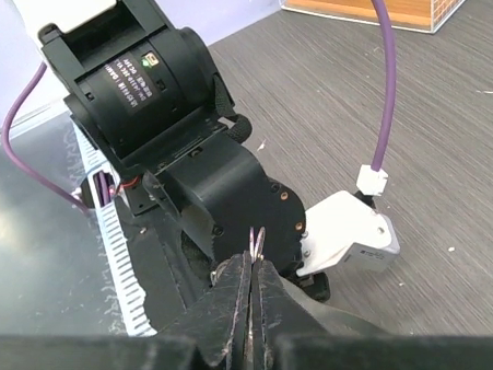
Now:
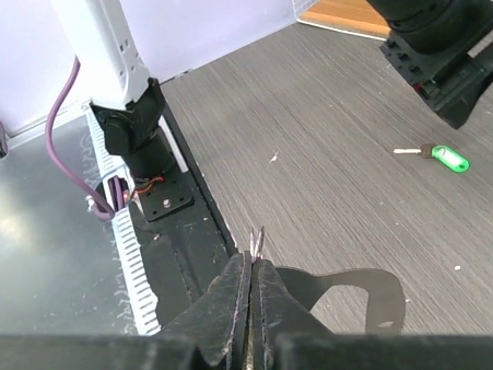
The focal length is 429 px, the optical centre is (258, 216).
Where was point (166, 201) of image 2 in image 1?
[152, 194]
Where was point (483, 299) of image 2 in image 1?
[479, 280]
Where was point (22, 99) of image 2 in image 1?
[3, 96]
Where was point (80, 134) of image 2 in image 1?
[63, 130]
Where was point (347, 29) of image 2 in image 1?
[331, 13]
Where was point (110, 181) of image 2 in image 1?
[96, 176]
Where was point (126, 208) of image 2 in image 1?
[112, 203]
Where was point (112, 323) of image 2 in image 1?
[99, 320]
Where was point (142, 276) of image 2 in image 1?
[129, 271]
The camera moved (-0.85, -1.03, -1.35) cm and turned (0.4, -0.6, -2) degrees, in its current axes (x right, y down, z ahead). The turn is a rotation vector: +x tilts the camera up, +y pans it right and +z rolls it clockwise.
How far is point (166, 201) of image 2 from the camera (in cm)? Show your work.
Same point in image 1: (152, 194)
Lens distortion: small
Without the rotation = (152, 194) rotated by (-0.4, 0.6, 2) degrees = (158, 193)
Disparity in x = 158 − 166 = -8 px, too small to triangulate
Estimated depth ≈ 58.3 cm
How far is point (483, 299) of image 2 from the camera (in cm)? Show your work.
Same point in image 1: (479, 280)
Lens distortion: small
Without the rotation = (479, 280) rotated by (-0.4, 0.6, 2) degrees = (483, 291)
Disparity in y = 291 − 299 = -8 px, too small to triangulate
Estimated depth ≈ 40.1 cm
